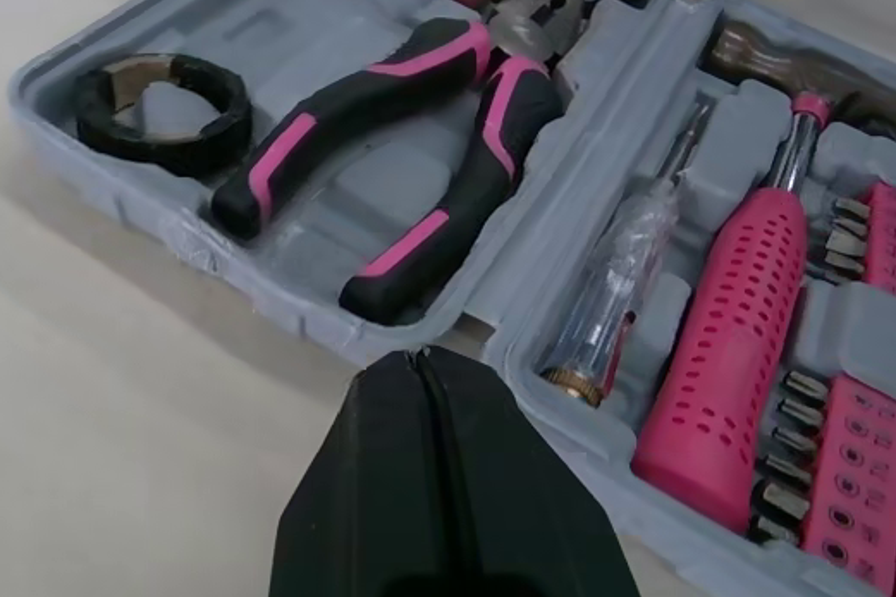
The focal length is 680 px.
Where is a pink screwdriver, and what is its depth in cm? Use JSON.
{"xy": [697, 443], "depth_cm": 13.0}
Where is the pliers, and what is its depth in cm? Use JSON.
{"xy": [532, 30], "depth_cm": 20.7}
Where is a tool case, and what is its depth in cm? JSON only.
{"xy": [265, 9], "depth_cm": 20.6}
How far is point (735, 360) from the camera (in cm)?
14.4
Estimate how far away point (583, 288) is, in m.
0.155
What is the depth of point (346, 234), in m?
0.161
